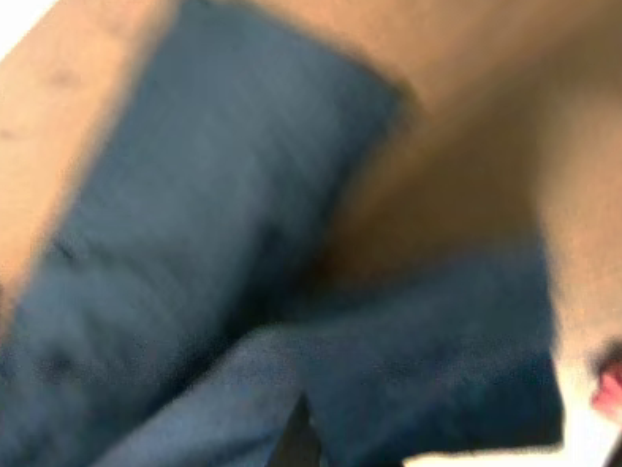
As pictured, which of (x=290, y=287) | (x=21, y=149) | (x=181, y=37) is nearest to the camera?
(x=290, y=287)

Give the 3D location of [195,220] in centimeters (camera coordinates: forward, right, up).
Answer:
(41.8, -9.3, 1.0)

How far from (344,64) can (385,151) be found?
0.072m

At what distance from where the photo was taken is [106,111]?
496 mm

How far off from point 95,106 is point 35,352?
245 millimetres

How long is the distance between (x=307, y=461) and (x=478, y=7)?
1.051 ft

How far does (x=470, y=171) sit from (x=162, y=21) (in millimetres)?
311

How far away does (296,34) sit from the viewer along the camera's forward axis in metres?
0.383

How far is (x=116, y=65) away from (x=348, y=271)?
0.314m

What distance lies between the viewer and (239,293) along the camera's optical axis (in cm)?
39.9

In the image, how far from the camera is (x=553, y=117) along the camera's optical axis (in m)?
0.290

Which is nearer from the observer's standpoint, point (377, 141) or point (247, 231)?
point (377, 141)

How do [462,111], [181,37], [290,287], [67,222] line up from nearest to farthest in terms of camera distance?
1. [462,111]
2. [290,287]
3. [181,37]
4. [67,222]

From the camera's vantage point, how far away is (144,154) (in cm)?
45.2

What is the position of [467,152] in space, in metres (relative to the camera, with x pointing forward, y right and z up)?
(0.315, 0.097, 0.050)

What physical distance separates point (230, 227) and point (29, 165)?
0.966ft

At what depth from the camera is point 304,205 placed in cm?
37.4

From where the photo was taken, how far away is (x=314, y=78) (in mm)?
374

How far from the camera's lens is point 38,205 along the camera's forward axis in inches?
21.52

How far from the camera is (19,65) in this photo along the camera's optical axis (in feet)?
1.897

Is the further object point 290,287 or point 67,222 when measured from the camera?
point 67,222

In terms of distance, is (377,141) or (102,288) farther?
(102,288)

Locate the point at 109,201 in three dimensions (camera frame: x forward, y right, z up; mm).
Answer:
(468, -180, 28)
